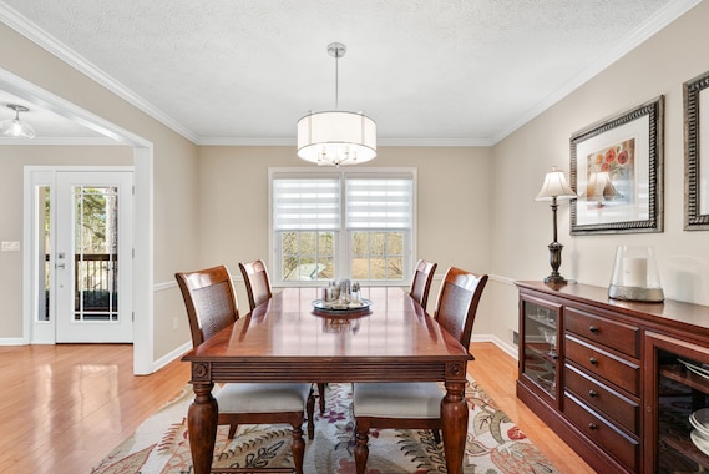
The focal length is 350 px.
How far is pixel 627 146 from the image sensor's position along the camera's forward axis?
2.24m

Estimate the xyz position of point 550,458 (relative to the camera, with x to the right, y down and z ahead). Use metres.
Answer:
(1.11, 1.26, 1.95)

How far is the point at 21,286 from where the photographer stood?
4.17 metres

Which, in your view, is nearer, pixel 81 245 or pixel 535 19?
pixel 535 19

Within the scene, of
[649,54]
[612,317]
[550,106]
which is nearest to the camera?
[612,317]

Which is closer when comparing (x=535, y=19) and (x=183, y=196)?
(x=535, y=19)

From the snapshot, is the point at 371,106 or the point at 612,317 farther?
the point at 371,106

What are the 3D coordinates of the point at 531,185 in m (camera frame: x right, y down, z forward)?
(1.74, -0.51, 3.46)

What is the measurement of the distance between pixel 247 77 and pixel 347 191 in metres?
1.88

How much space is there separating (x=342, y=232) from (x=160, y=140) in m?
2.16

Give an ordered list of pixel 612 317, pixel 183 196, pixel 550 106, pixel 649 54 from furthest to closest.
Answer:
1. pixel 183 196
2. pixel 550 106
3. pixel 649 54
4. pixel 612 317

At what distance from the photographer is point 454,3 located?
190 cm

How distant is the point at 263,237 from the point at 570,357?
3.38 metres

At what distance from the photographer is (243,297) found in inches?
174

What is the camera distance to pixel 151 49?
238 centimetres

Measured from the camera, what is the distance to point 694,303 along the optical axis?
177cm

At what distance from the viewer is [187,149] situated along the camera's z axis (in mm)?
4080

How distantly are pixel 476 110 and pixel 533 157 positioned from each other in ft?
2.37

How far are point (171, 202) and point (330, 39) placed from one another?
2.47m

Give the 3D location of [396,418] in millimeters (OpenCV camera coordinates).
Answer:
(190, 817, 1558)

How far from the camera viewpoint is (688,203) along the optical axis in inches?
71.5

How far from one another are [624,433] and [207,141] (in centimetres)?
459

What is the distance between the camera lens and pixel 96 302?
4.18 metres
